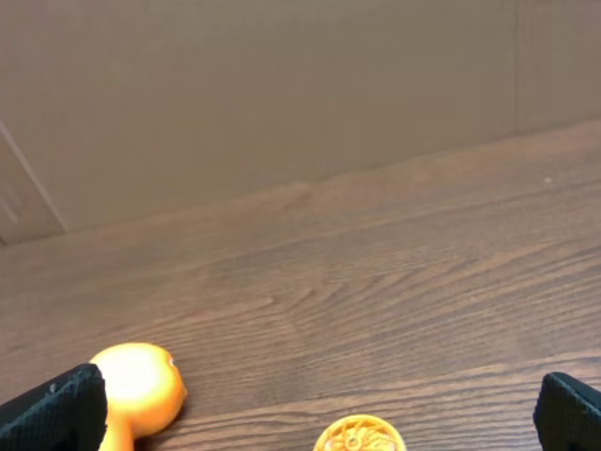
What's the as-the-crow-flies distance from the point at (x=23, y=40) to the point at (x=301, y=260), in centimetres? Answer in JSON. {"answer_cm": 42.4}
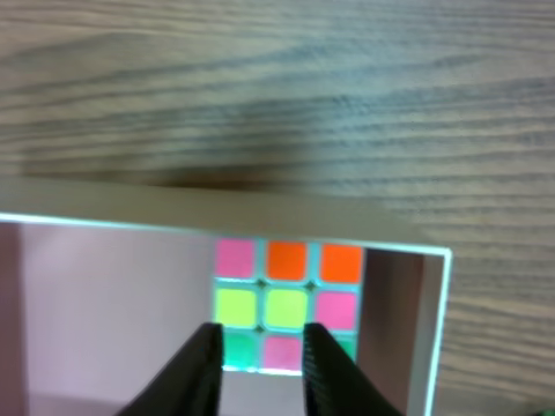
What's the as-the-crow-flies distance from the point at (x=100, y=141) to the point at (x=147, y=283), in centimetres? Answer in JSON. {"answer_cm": 7.9}
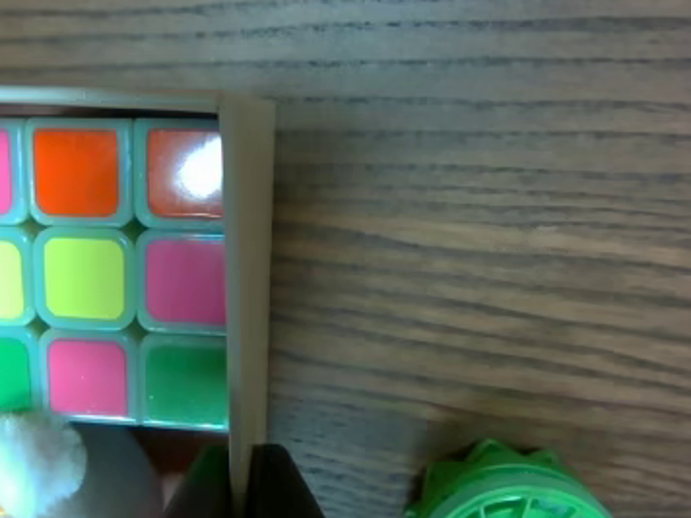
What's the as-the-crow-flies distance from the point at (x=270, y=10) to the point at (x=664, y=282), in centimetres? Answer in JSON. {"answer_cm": 12.1}
